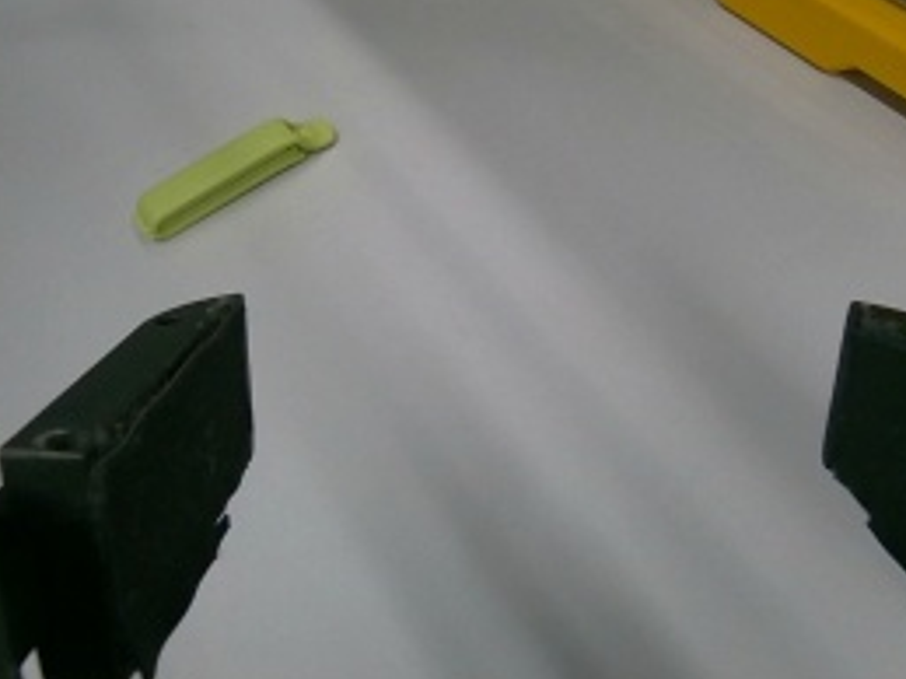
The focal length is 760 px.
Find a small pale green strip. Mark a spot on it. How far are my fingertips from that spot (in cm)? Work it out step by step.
Where the fingertips would meet: pixel (524, 324), depth ≈ 11.2 cm
Small pale green strip: pixel (278, 145), depth ≈ 23.9 cm
Forward = object depth - fingertip depth = 23.9 - 11.2 = 12.7 cm
Right of the fingertips ≈ -6.7 cm
Down from the fingertips ≈ -4.9 cm
Distance = √(forward² + right² + down²) = √(12.7² + (-6.7)² + (-4.9)²) = 15.2 cm
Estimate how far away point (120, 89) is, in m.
0.276
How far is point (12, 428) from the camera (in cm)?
20.1
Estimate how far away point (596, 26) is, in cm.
27.5
